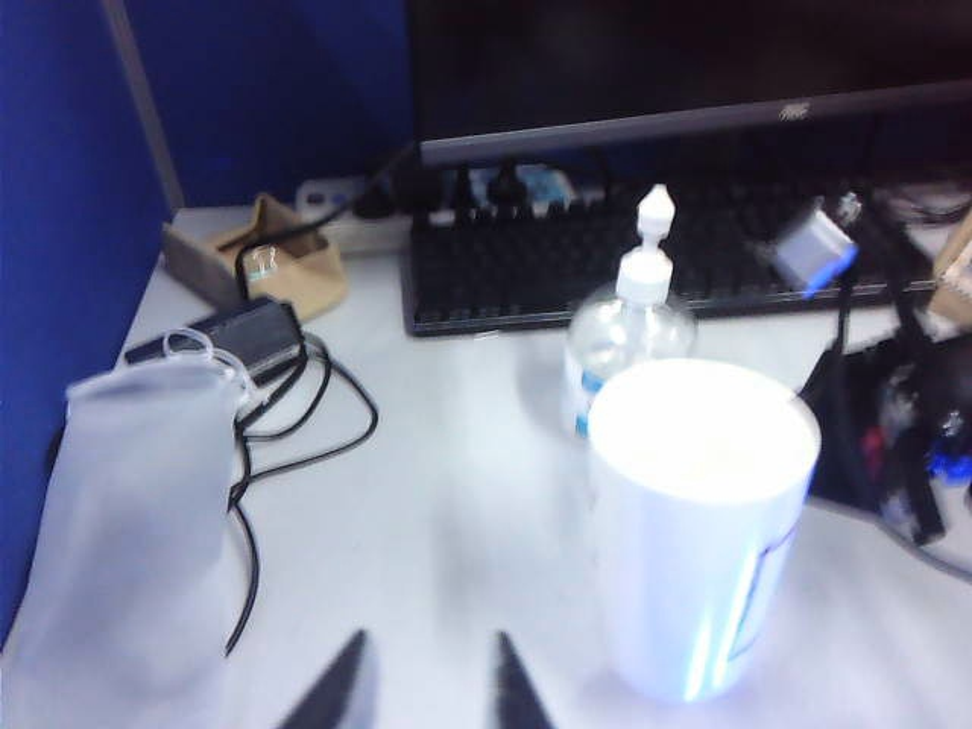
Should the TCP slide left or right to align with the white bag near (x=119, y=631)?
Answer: Easy: left.
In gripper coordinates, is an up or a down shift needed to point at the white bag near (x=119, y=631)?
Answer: Go down.
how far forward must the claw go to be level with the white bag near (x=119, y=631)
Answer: I'd say 17.2 centimeters.
